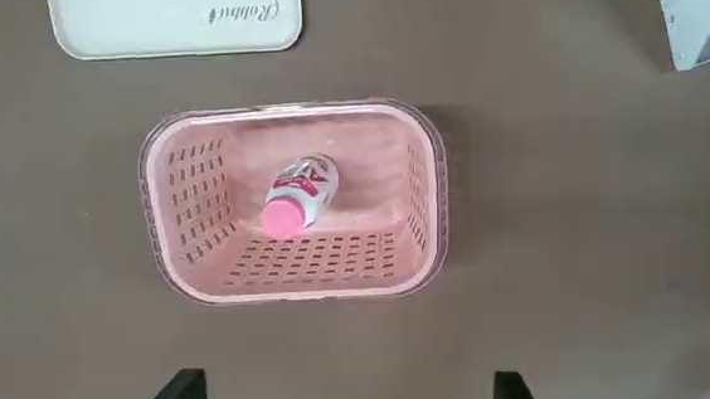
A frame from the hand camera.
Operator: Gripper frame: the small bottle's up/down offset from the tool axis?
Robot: Up 4.1 centimeters.
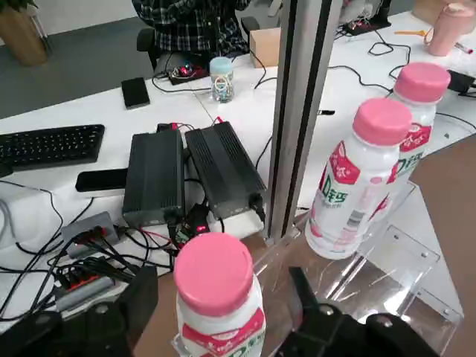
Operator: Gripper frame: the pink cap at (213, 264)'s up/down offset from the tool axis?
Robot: Up 1.2 centimeters.
